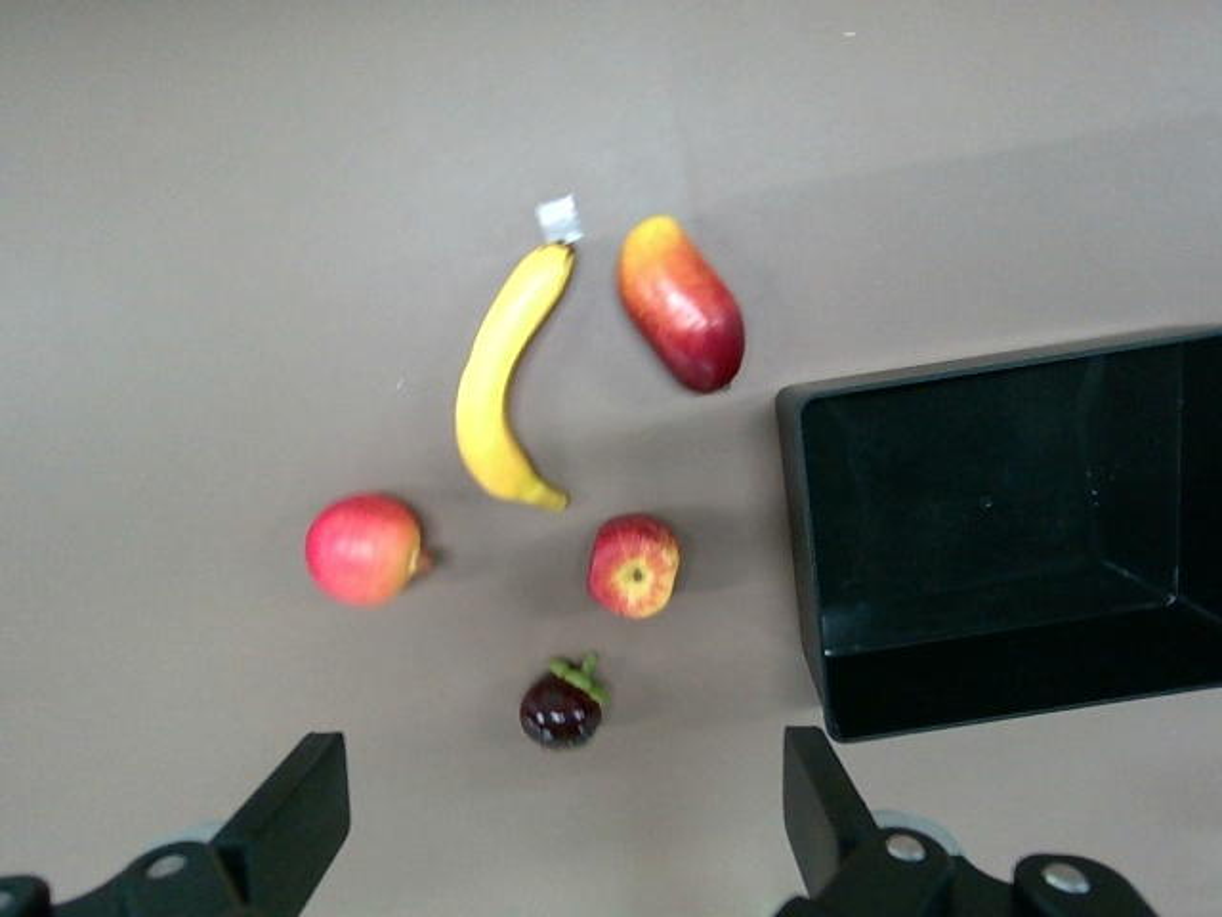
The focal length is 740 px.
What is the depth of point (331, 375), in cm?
53.2
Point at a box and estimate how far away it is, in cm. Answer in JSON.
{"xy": [993, 679], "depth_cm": 52.8}
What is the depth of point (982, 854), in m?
0.633
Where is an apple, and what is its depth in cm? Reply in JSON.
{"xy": [634, 568], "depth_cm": 50.4}
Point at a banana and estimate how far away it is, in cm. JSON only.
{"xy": [499, 384], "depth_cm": 50.2}
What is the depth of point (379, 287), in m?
0.519
